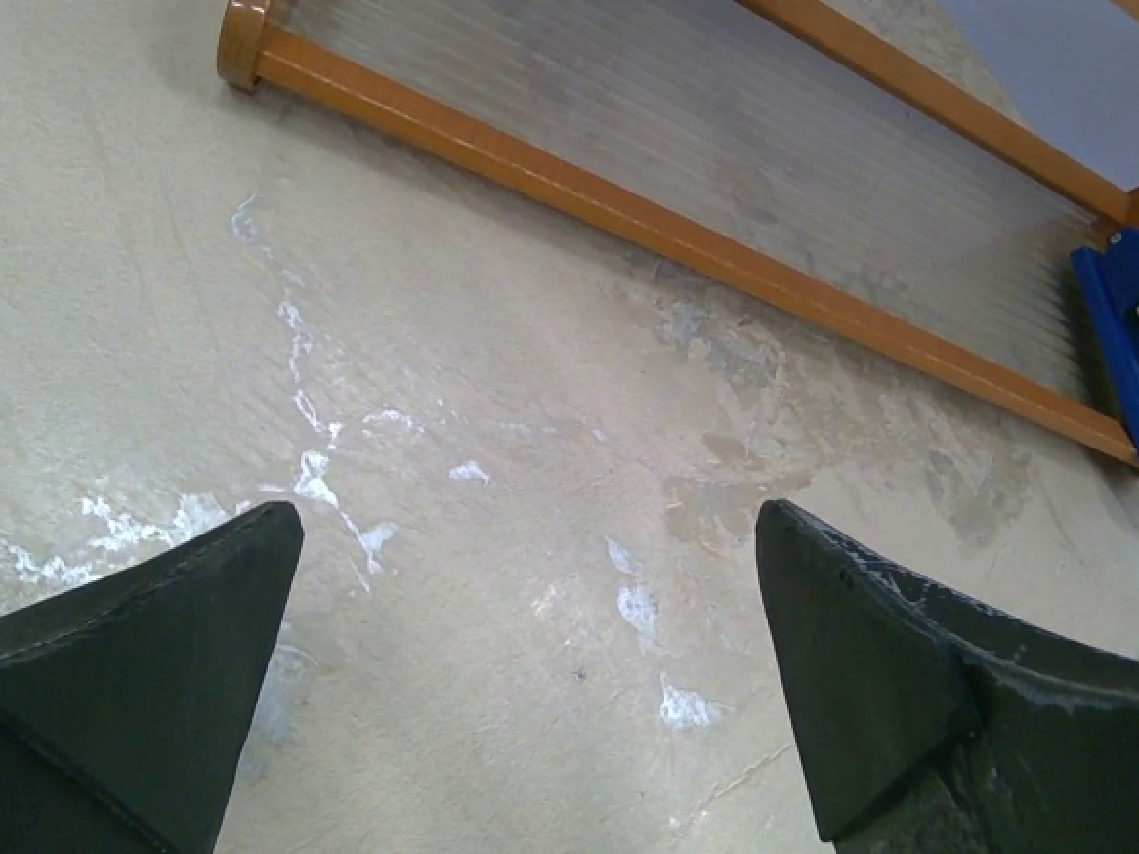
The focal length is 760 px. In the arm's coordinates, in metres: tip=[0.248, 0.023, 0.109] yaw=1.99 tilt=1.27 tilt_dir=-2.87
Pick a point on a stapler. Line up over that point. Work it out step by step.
Stapler: pixel (1132, 282)
Where the gripper would land: (400, 586)
Gap right in the image ~ 0.373 m
Gap up in the image ~ 0.178 m
Image right, in the arm's axes = (cos(yaw), sin(yaw)) = (cos(1.99), sin(1.99)) = (-0.407, 0.913)
Image up, in the arm's axes = (-sin(yaw), cos(yaw)) = (-0.913, -0.407)
Move = gap right * image right + gap up * image up = 0.373 * (-0.407, 0.913) + 0.178 * (-0.913, -0.407) = (-0.314, 0.268) m
New position = tip + move = (0.248, 0.023) + (-0.314, 0.268) = (-0.066, 0.291) m
Length of the move = sqrt((-0.314)**2 + 0.268**2) = 0.413 m
Lined up to begin with (within 0.02 m)? 0.413 >= 0.02, so no
